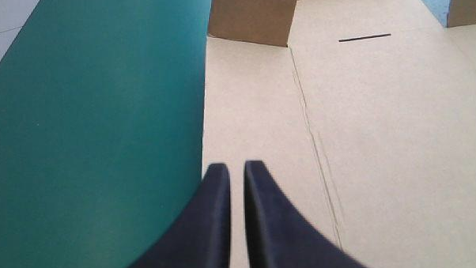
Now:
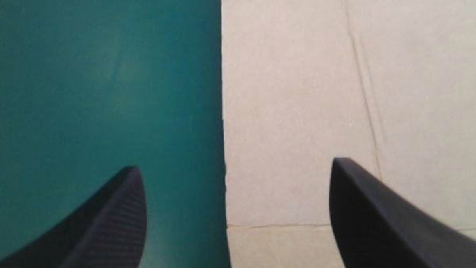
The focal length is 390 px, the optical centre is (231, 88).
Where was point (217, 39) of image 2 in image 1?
[199, 135]
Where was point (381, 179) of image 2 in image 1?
[342, 248]
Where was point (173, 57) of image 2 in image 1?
[159, 149]
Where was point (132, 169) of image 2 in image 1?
on the gripper
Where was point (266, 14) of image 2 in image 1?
[240, 116]
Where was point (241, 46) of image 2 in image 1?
[219, 140]
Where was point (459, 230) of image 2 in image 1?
out of view
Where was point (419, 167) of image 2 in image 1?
[375, 237]
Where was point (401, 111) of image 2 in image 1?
[355, 190]
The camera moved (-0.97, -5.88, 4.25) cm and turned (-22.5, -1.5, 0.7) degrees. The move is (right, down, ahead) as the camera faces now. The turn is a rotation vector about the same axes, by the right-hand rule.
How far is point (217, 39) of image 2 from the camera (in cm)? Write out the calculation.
Match in image 1: (199, 135)
Lens distortion: small
With the camera's turn undone = (199, 135) rotated by (22.5, 1.5, -0.7) degrees = (208, -21)
Shift in y = -21 - 39 = -60 px
Pixels from centre = -21 - 88 = -109 px
Depth = (focal length * move down - pixels from centre * move ahead) / shift = (390 * (-5.88) - (-109) * 4.25) / (-60) = (-2293.2 - (-463.25)) / (-60) = -1829.95 / (-60) = 30.5 cm
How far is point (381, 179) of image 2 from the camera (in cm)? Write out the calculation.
Match in image 1: (342, 248)
Lens distortion: small
With the camera's turn undone = (342, 248) rotated by (22.5, 1.5, -0.7) degrees = (345, 86)
Shift in y = 86 - 179 = -93 px
Pixels from centre = 86 - 88 = -2 px
Depth = (focal length * move down - pixels from centre * move ahead) / shift = (390 * (-5.88) - (-2) * 4.25) / (-93) = (-2293.2 - (-8.5)) / (-93) = -2284.7 / (-93) = 24.6 cm
